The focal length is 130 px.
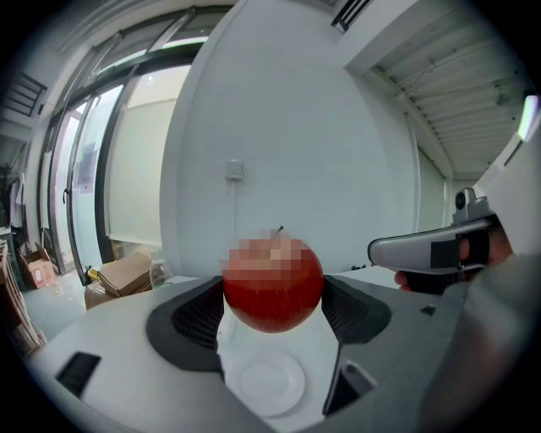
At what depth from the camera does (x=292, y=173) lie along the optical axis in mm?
645

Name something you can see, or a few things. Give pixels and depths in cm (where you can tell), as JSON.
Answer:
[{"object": "small white plate", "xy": [269, 386]}, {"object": "apple", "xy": [273, 286], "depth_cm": 6.2}]

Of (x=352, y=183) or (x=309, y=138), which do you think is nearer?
(x=309, y=138)

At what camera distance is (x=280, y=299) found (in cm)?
6.2

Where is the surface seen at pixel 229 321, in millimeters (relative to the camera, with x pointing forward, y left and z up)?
(253, 105, -264)

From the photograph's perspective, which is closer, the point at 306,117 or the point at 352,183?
the point at 306,117

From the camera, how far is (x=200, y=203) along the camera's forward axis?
0.56 m

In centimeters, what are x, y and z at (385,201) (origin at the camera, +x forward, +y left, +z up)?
(84.7, -93.3, 11.2)

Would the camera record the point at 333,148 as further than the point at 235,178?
Yes

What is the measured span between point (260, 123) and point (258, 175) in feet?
0.93

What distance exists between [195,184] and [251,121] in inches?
16.86

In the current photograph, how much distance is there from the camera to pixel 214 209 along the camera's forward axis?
1.894 ft

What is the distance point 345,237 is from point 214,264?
783mm

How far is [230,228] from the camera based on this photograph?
60.1 centimetres

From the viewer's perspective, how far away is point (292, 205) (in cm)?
65.7

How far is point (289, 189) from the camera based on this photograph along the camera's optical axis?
2.127 feet

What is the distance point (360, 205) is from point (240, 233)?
2.600 ft

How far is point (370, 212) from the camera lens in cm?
79.8
